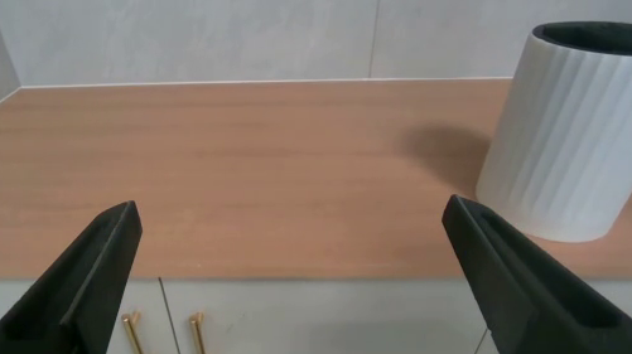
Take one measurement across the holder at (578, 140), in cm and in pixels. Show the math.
Physical span ≈ 23.1 cm
Edges: (545, 238), (618, 23)
Span in pixels = √((618 - 545)² + (238 - 23)²) = 227 px
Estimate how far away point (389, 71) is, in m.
0.880
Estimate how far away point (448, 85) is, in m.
0.865
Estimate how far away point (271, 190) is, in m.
0.541
